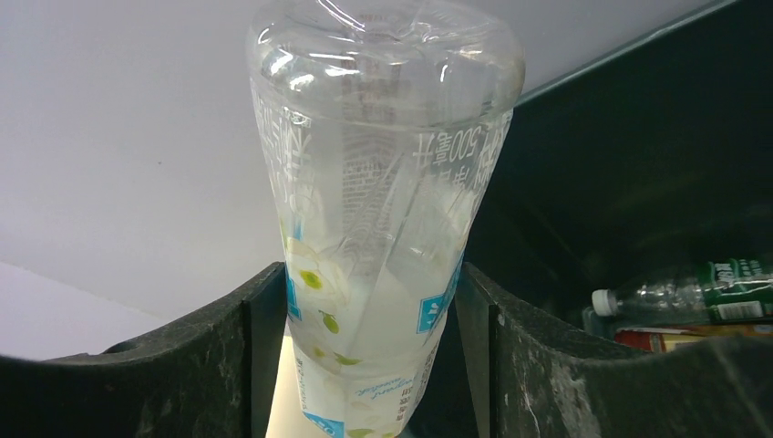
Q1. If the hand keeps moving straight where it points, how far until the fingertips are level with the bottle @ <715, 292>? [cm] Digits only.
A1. 11.9

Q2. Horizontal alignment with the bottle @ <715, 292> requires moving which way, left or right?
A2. right

